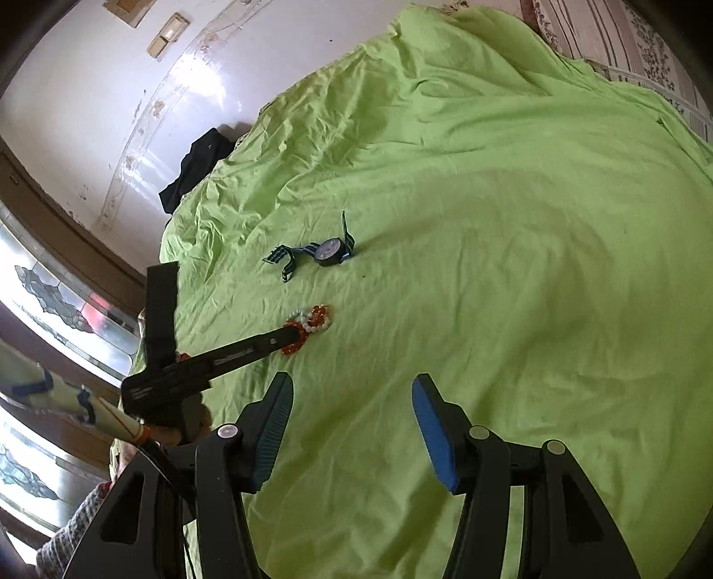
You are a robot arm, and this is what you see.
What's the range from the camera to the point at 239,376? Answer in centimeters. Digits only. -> 30.0
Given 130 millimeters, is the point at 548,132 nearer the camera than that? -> No.
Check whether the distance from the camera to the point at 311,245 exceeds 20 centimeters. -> Yes.
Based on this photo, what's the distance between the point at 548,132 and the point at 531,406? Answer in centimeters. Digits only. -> 25.9
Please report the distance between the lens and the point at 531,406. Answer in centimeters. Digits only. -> 11.6
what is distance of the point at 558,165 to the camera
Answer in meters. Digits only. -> 0.168
